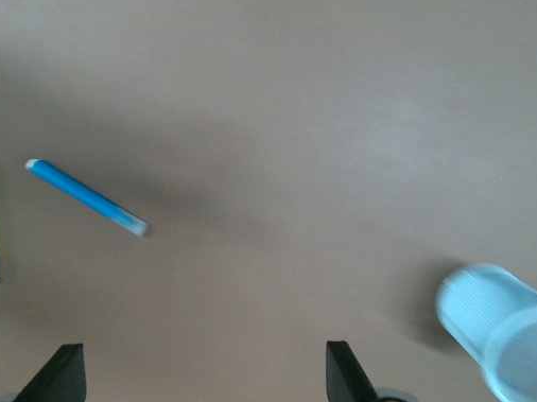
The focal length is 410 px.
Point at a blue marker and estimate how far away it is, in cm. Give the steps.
Location: (40, 168)
Opposite edges: (29, 161), (145, 232)
Span in pixels = sqrt((145 - 29)^2 + (232 - 161)^2) = 136 px
Real span: about 13.2 cm
Distance = focal length * real span / span in pixels = 410 * 13.2 / 136 = 39.8 cm
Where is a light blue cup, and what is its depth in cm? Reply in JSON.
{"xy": [512, 329], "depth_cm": 30.0}
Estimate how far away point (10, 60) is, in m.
0.40
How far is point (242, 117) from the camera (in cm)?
38.5
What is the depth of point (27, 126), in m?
0.41
